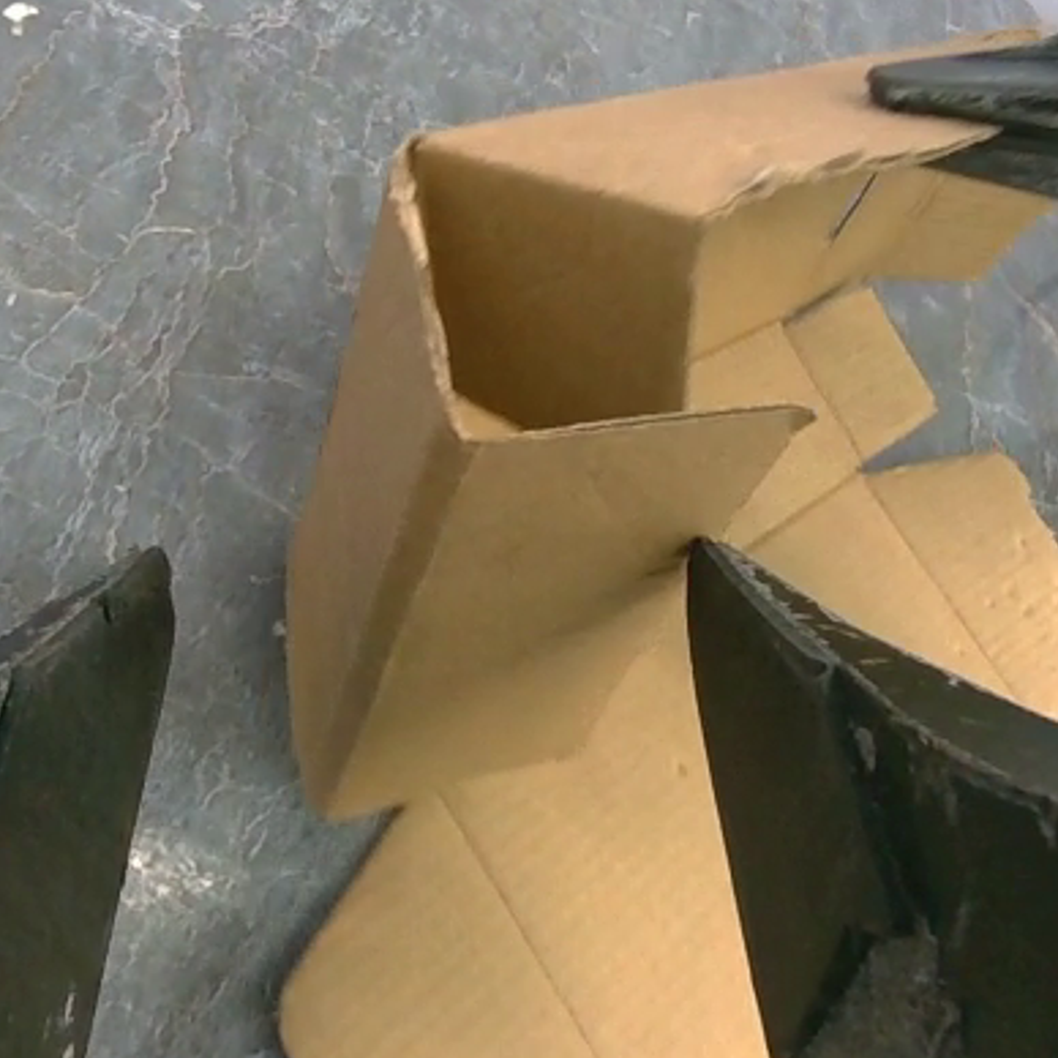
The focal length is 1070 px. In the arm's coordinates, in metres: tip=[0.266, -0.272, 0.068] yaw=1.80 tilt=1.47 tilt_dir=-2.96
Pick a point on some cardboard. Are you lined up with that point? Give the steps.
Cardboard: pixel (475, 339)
Going straight down, the gripper lands at: (425, 575)
Offset right in the image ≈ 0.000 m
Offset up in the image ≈ 0.028 m
Image right, in the arm's axes = (cos(yaw), sin(yaw)) = (cos(1.80), sin(1.80)) = (-0.227, 0.974)
Image up, in the arm's axes = (-sin(yaw), cos(yaw)) = (-0.974, -0.227)
Move = offset right × image right + offset up × image up = 0.000 × (-0.227, 0.974) + 0.028 × (-0.974, -0.227) = (-0.027, -0.006) m
Target = tip + move = (0.266, -0.272) + (-0.027, -0.006) = (0.239, -0.278) m
Distance to move = √((-0.027)² + (-0.006)²) = 0.028 m
Lined up (within 0.02 m)? 0.028 ≥ 0.02, so no
